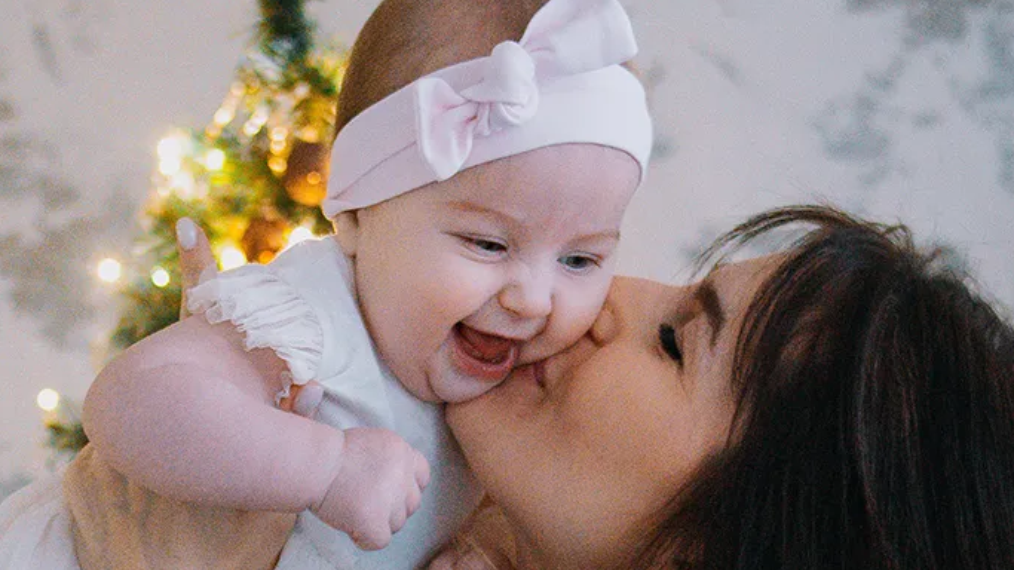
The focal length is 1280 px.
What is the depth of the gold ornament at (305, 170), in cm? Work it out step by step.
Edge pixels: (305, 140), (305, 205)
Actual size ≈ 10.2 cm
Apparent size = 205 - 140 = 65 px
Depth = focal length * actual size / apparent size = 1280 * 10.2 / 65 = 200.9 cm
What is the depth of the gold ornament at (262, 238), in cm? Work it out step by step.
Edge pixels: (240, 239), (288, 239)
Actual size ≈ 7.6 cm
Apparent size = 288 - 240 = 48 px
Depth = focal length * actual size / apparent size = 1280 * 7.6 / 48 = 202.7 cm
